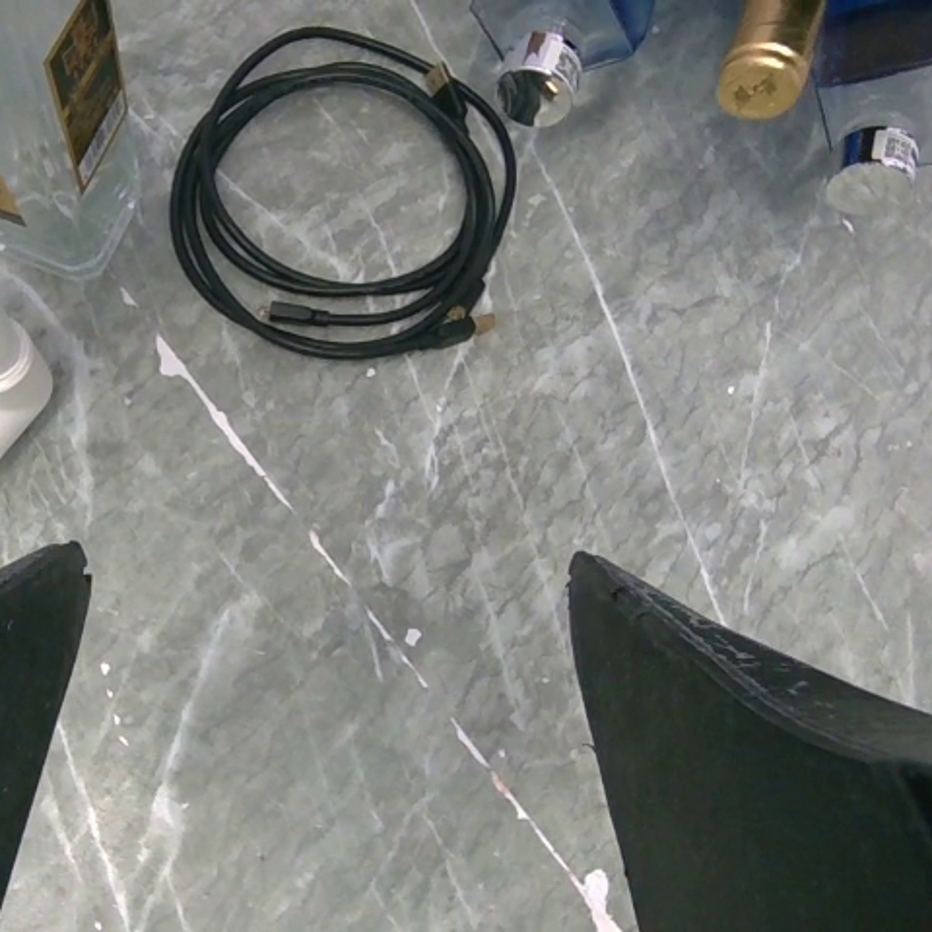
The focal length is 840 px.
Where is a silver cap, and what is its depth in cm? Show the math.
Location: (540, 63)
Edge pixels: (504, 68), (575, 89)
Span in the image = √((575 − 504)² + (89 − 68)²) = 74 px
Actual span ≈ 3.1 cm
Depth = focal length × actual span ÷ span in the image = 840 × 3.1 ÷ 74 = 35.2 cm
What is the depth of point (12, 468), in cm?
35.8
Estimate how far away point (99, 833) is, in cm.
32.4
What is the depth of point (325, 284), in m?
0.394
